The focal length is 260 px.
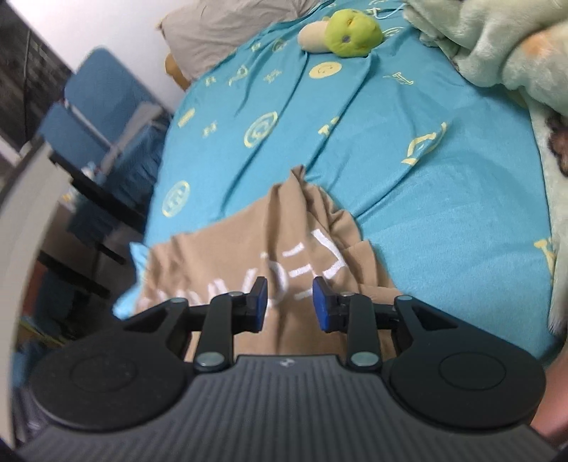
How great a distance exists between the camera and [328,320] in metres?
0.095

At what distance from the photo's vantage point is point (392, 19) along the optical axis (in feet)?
1.538

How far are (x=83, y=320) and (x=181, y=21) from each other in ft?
6.175

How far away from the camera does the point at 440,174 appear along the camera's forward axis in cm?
22.1

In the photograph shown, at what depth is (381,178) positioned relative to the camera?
0.250 meters

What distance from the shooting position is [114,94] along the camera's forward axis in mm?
1048

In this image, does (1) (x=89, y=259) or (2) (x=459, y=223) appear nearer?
(2) (x=459, y=223)

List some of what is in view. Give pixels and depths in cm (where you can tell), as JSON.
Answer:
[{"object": "grey pillow", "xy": [227, 32], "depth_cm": 81.9}, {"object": "bedspread", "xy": [443, 213], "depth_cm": 20.2}, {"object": "blue chair", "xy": [103, 103], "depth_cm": 105.2}, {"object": "pale green blanket", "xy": [497, 46]}]

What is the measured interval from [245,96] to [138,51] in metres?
0.956

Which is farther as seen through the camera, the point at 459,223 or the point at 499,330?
the point at 459,223

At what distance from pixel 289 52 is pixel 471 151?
552 millimetres

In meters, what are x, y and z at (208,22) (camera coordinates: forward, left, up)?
(0.791, 0.315, 0.790)

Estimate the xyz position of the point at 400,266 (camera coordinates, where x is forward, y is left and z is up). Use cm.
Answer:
(19.9, -9.1, -3.6)

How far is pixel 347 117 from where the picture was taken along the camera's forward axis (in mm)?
335

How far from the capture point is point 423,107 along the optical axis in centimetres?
29.6

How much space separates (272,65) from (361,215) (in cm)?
53.1

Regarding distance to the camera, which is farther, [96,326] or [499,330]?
[96,326]

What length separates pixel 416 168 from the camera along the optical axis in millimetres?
236
